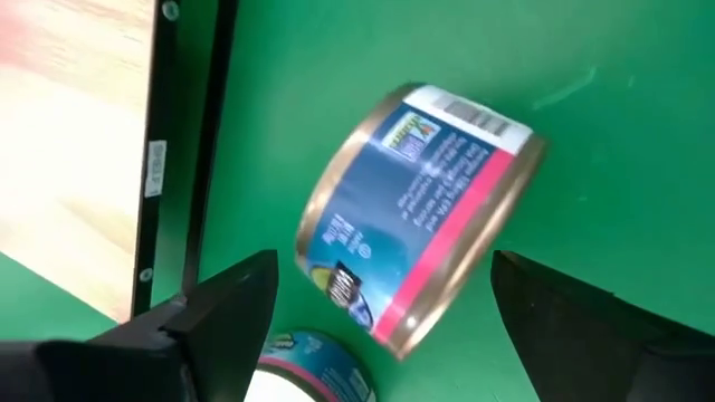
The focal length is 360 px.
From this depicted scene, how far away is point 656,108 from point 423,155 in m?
0.10

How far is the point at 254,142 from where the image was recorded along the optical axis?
19.5 cm

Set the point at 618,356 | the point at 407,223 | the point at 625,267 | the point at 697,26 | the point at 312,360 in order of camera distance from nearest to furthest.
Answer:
the point at 618,356, the point at 407,223, the point at 697,26, the point at 625,267, the point at 312,360

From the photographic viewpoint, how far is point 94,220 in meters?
0.18

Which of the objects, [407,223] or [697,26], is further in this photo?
[697,26]

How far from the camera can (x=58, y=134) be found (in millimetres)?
183

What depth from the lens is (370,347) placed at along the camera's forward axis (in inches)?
7.71

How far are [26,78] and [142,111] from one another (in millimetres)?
86

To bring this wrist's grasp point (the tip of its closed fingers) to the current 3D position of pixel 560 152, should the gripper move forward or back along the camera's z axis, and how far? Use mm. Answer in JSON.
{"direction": "forward", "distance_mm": 30}

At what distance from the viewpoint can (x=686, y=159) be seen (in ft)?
0.41

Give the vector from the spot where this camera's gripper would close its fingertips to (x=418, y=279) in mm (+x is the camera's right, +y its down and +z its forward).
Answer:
(4, 0, -24)

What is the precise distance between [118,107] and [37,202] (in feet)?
0.31

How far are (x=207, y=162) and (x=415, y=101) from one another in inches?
5.56

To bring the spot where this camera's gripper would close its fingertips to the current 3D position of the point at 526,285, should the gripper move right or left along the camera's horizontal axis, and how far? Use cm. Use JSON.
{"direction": "right", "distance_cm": 3.3}

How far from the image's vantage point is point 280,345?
17.6 cm

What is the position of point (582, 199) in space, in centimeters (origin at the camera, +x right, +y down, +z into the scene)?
(8.8, -0.1, 14.0)

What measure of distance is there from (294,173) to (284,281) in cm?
6.4

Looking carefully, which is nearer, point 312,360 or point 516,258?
point 516,258

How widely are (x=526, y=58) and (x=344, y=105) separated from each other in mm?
78

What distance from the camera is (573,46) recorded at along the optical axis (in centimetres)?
13.0

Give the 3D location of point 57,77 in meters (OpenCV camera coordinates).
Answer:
(-0.142, -0.060, 0.173)

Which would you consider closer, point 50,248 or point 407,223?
point 407,223

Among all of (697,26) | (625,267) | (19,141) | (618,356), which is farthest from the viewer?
(19,141)

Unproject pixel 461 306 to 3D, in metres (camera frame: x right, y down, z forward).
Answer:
(0.050, 0.049, 0.171)

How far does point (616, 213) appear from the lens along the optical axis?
0.14m

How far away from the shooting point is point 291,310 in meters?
0.21

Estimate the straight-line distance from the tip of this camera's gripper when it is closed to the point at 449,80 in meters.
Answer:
0.09
